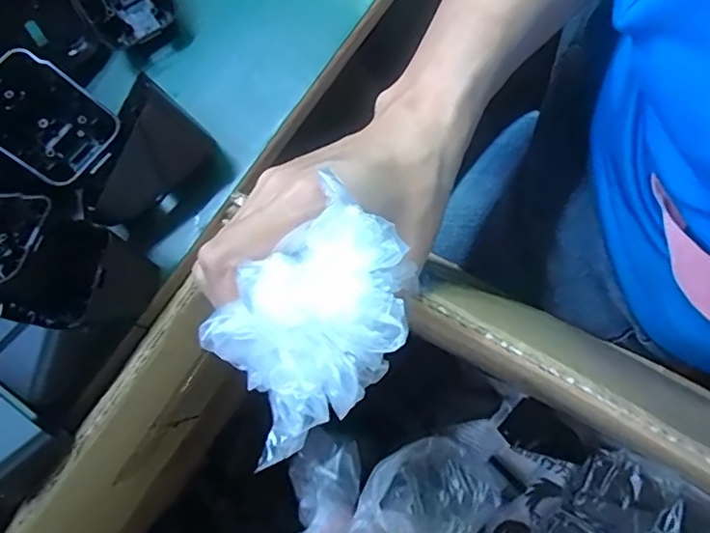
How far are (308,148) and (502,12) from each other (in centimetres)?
10.9

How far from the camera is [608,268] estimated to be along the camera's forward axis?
373 millimetres

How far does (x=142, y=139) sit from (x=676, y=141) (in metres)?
0.215

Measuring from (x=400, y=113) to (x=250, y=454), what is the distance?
348mm

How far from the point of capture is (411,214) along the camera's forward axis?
23.0 centimetres

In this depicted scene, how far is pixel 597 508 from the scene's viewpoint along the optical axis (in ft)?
1.546

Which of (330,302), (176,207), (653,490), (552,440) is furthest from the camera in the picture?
(552,440)

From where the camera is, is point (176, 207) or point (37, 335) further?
point (176, 207)

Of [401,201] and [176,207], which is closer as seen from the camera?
[401,201]

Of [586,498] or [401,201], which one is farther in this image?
[586,498]

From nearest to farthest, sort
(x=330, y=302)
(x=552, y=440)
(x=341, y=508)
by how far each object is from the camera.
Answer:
(x=330, y=302)
(x=341, y=508)
(x=552, y=440)

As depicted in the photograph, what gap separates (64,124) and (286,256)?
15.5cm

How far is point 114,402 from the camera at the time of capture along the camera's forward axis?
26.6cm

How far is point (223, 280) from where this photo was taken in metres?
0.202

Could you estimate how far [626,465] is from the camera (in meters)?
0.463

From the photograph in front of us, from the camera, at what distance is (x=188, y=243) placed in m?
0.286

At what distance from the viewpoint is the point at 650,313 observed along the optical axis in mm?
369

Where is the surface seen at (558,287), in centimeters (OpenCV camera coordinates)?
(14.2, 1.4, 39.2)

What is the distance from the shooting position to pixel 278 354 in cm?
20.1

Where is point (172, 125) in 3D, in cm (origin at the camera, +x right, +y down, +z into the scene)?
(-8.2, -6.3, 25.1)

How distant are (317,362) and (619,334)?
0.901ft

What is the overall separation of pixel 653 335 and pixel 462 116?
23.1cm

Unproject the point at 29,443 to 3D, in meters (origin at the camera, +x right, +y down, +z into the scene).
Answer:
(-0.138, 0.075, 0.239)
